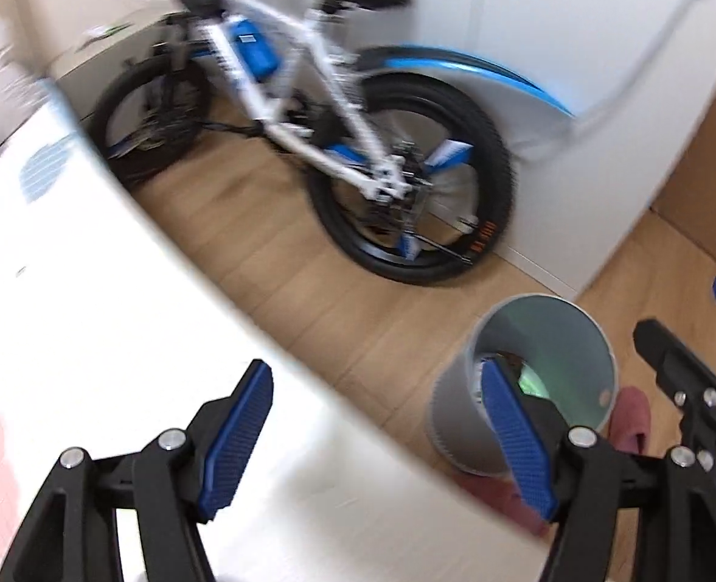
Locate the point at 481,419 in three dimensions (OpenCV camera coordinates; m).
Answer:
(0.144, 0.154, 0.409)

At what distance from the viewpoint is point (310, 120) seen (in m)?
0.75

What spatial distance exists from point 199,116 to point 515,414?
45.79 inches

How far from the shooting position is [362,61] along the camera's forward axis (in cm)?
54.1

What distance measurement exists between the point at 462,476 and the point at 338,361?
1.062 ft

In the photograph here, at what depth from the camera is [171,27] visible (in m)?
0.68

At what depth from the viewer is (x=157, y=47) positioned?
70.3 centimetres

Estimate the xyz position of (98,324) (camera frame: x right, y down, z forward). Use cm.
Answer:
(-18.9, 2.7, 22.4)

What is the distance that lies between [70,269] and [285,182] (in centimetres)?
79.7

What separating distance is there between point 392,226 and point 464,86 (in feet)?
0.96

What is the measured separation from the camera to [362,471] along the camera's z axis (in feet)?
0.55

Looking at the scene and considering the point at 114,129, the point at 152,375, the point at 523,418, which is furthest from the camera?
the point at 114,129

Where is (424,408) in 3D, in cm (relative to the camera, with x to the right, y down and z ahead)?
(12.3, 22.2, 67.6)

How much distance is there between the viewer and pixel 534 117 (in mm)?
530

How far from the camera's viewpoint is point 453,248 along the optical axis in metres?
0.71

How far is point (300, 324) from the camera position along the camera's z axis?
77.6 centimetres

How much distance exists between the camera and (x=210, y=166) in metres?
1.05

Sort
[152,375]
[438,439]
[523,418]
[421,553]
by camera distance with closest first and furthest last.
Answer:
[523,418], [421,553], [152,375], [438,439]

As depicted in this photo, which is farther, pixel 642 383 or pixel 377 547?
pixel 642 383

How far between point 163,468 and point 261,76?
0.79 m

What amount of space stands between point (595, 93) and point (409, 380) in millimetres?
605

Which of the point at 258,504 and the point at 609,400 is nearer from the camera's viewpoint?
the point at 258,504
